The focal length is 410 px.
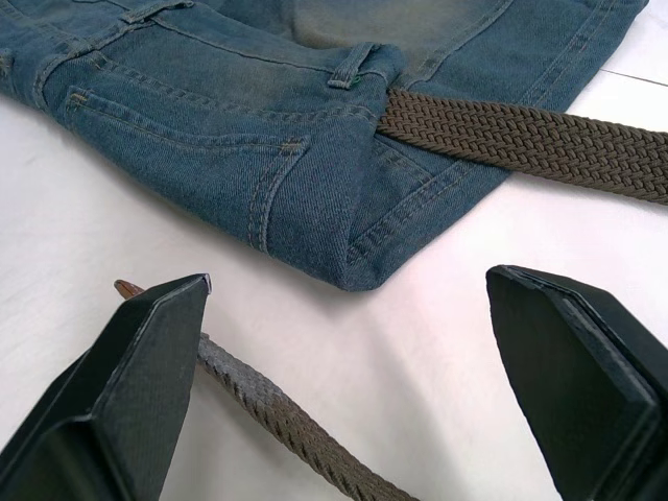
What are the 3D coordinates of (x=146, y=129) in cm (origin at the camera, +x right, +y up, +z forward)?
(-9.0, 5.6, 19.5)

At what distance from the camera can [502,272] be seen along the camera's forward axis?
93 mm

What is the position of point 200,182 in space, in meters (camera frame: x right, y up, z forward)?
(-0.056, 0.027, 0.171)

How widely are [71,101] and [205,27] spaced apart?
89 millimetres

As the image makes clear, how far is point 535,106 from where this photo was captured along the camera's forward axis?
211mm

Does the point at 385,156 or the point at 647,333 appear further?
the point at 385,156

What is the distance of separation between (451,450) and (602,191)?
14.1cm

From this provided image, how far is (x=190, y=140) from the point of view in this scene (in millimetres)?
188

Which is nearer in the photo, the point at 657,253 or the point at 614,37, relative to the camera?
the point at 657,253

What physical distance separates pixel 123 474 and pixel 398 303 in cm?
11.6

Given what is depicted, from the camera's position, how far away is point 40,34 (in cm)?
23.7

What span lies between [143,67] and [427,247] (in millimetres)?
184

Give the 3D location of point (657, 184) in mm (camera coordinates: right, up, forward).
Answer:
(146, 28, 182)

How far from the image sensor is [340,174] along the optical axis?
0.16 meters

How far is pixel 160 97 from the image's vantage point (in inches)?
8.18

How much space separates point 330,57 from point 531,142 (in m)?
0.11

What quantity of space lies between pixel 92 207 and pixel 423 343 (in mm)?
169

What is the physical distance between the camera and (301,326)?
0.16 metres

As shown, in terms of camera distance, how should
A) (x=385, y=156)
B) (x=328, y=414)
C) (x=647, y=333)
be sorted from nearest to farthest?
(x=647, y=333)
(x=328, y=414)
(x=385, y=156)

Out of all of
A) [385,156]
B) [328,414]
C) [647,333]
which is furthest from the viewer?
[385,156]

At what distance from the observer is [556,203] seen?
0.19 m

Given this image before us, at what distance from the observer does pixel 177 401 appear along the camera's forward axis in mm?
83
